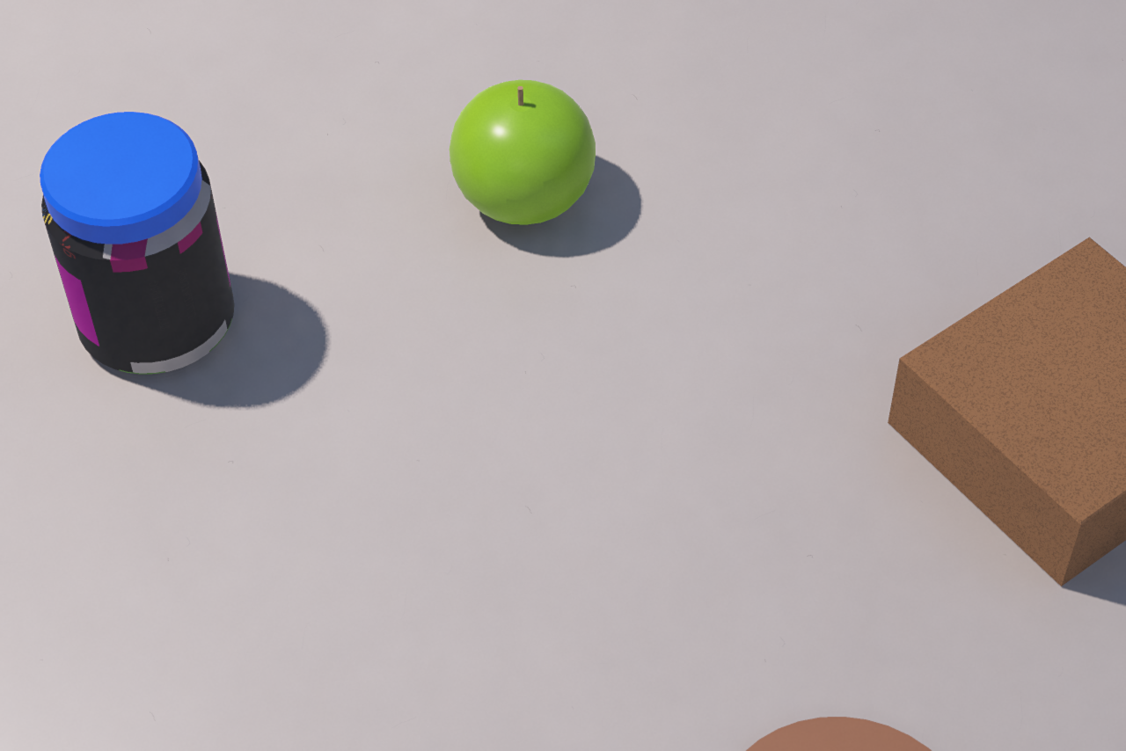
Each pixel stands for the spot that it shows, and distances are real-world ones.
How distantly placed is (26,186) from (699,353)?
0.34m

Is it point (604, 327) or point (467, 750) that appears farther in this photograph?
point (604, 327)

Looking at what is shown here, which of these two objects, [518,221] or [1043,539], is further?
[518,221]

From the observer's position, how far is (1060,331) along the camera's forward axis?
0.91 m

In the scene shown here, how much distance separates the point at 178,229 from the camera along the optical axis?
2.954ft

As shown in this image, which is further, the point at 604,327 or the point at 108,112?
the point at 108,112

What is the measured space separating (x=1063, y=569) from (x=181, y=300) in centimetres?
38.8

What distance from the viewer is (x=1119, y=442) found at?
34.47 inches

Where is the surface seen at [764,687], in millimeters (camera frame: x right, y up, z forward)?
(80, -125, 861)

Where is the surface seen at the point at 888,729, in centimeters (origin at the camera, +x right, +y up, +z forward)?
(12.7, -13.9, 84.4)

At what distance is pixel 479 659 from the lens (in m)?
0.87

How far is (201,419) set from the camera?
0.95 metres

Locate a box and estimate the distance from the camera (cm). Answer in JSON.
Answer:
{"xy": [1032, 409], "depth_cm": 88.6}

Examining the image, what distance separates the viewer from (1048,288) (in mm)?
926

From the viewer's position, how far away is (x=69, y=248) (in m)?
0.90

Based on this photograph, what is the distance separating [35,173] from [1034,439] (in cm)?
49.1

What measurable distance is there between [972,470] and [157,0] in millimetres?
495

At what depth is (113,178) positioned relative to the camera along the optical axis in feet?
2.94
